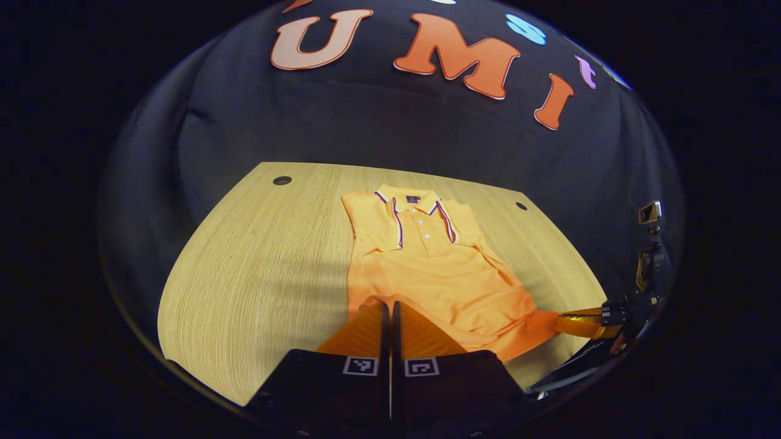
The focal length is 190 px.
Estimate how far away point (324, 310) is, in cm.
24.3
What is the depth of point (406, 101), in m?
0.468
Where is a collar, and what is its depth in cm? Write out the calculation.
Location: (388, 192)
Opposite edges: (378, 196), (437, 204)
Size in the image = sqrt((437 - 378)^2 + (204 - 196)^2) = 60 px
Physical size ≈ 16.0 cm
Depth = focal length * physical size / size in the image = 190 * 16.0 / 60 = 50.7 cm
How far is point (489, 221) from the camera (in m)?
0.514
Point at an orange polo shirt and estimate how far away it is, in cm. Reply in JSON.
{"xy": [424, 264], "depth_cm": 34.2}
